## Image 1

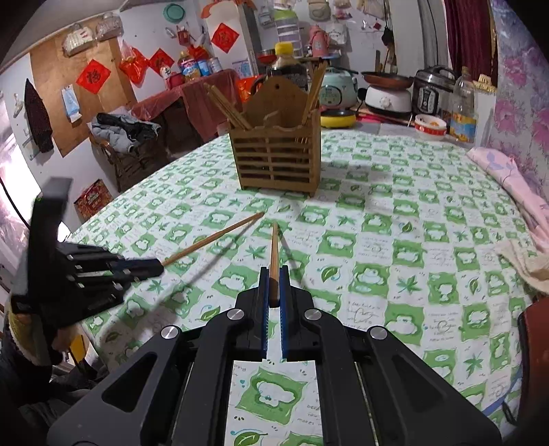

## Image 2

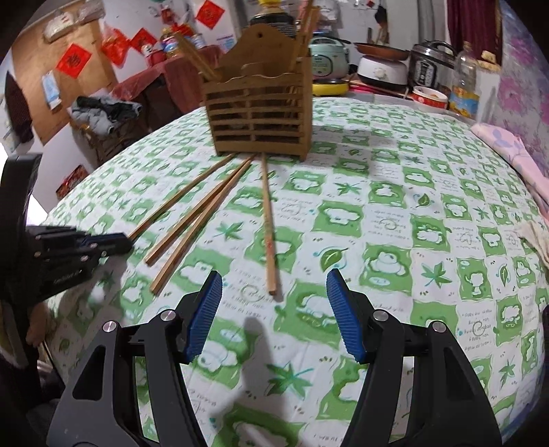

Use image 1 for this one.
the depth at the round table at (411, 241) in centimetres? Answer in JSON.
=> {"value_cm": 23.6}
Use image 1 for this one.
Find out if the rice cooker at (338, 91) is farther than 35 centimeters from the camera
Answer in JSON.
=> {"value": true}
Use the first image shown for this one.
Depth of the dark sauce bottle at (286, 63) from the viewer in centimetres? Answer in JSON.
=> {"value_cm": 30.1}
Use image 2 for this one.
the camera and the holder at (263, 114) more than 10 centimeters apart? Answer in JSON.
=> {"value": true}
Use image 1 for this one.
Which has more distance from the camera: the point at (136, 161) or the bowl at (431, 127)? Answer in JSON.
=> {"value": "point at (136, 161)"}
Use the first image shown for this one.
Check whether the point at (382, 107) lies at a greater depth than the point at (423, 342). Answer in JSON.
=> {"value": true}
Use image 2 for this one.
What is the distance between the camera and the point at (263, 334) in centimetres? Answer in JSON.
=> {"value_cm": 12.3}
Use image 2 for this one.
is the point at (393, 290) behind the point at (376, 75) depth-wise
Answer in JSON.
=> {"value": false}
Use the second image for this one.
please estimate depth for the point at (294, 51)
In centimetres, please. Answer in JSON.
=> {"value_cm": 20.9}
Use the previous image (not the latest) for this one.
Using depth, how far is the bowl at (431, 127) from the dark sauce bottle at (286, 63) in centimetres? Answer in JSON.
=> {"value_cm": 50.4}
